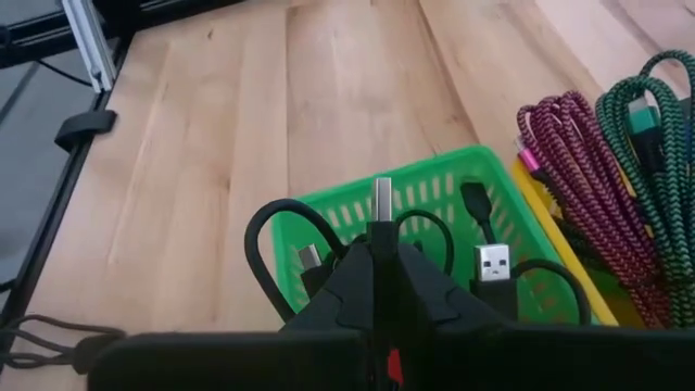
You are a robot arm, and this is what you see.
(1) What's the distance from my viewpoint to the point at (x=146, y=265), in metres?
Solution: around 0.24 metres
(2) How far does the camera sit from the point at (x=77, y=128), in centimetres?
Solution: around 33 centimetres
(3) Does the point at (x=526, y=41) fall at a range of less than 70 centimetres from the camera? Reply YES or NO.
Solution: YES
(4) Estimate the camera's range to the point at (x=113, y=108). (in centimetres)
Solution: around 36 centimetres
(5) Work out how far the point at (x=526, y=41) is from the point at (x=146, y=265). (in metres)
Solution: around 0.34 metres
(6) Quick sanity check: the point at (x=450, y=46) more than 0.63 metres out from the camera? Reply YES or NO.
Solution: NO
